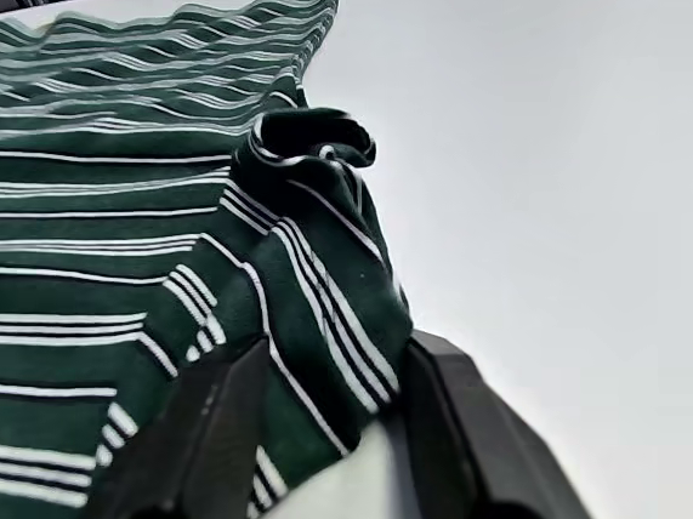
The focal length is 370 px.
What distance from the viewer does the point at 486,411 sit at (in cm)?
6.1

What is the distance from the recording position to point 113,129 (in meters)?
0.183

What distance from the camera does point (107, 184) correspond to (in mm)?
155

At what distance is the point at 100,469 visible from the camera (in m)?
0.079

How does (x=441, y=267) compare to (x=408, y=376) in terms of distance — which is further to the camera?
(x=441, y=267)

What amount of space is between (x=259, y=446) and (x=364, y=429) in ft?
0.082

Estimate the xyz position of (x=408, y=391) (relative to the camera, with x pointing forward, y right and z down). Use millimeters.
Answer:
(83, 14, 31)

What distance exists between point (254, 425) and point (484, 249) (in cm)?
9.0

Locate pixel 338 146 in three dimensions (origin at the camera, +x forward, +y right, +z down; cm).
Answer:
(12.3, -0.3, -3.6)

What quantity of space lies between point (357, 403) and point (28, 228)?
13.9 cm

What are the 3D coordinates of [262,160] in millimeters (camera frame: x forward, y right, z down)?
(116, -26, -30)

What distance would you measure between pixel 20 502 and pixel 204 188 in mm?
110

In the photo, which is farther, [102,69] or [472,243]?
[102,69]

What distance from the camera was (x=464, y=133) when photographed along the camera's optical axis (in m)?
0.176

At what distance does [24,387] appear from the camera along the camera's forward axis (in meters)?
0.093

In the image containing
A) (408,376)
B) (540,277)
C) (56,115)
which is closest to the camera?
(408,376)

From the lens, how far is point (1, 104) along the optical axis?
0.221 metres

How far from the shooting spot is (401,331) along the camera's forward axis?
0.088m

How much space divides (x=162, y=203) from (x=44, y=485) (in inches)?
3.85

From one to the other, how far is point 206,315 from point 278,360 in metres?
0.028

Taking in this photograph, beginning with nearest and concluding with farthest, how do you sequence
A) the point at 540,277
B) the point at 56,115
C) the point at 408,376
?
the point at 408,376 < the point at 540,277 < the point at 56,115

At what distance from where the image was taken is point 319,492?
0.079 metres
